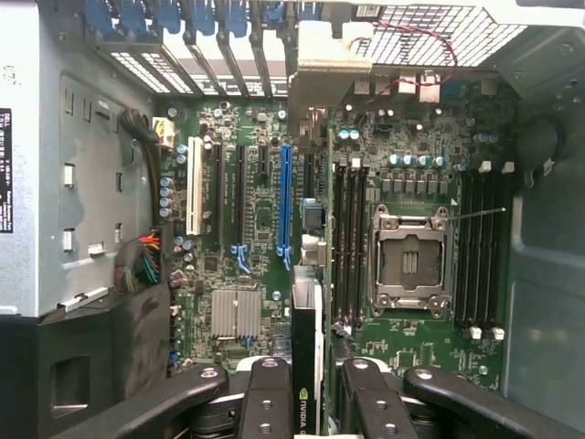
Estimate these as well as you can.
**Where along the depth axis is the spot at x=21, y=16, counting from the camera (centimetres)? Roughly is fine. Spell it out.**
eighteen centimetres

**Where along the depth axis is the spot at x=233, y=406, counting from the camera (centimetres)? Roughly is fine. Spell it out.**
nine centimetres

**Where along the depth axis is the spot at x=492, y=216, counting from the camera (centimetres)? Roughly is fine. Spell it out.**
thirty-three centimetres

**Where along the depth axis is the spot at x=253, y=299, counting from the camera (centimetres)? Roughly is fine. Spell it out.**
thirty-three centimetres

